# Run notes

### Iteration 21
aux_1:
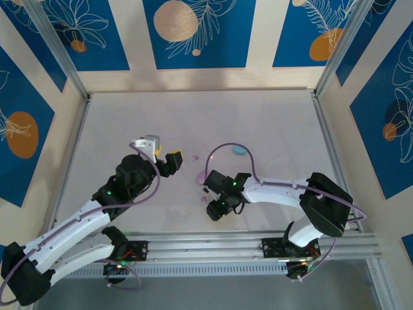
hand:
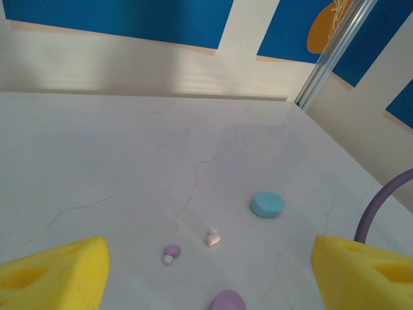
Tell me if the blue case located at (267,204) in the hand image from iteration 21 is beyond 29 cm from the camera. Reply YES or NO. YES

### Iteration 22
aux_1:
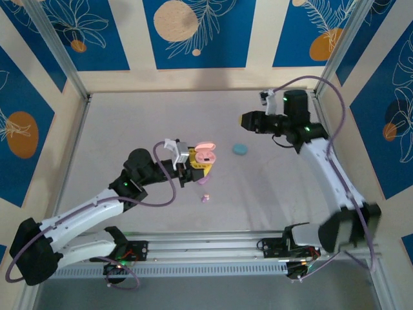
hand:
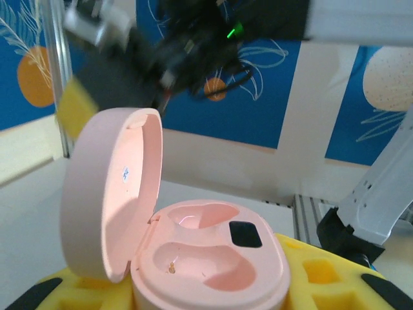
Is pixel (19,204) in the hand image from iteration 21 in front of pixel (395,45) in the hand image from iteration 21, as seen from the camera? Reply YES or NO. YES
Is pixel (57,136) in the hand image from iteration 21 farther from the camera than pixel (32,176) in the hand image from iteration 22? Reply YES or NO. NO

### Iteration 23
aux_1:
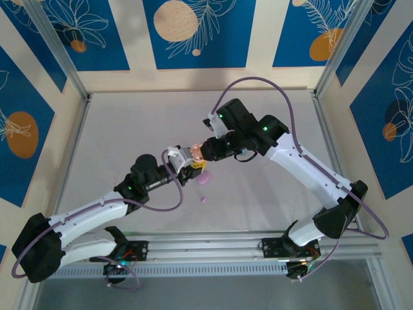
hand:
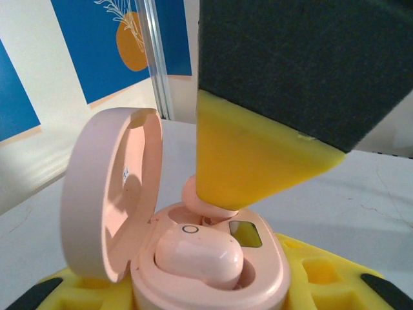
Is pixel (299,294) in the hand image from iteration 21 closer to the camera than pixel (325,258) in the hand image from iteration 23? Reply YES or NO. NO
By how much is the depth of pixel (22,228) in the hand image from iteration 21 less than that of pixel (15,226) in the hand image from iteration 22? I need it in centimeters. 19.6 cm
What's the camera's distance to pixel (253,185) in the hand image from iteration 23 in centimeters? roughly 6.7 cm
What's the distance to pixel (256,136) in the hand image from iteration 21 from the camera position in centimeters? roughly 62.7 cm
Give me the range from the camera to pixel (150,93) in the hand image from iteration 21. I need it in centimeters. roughly 63.2 cm
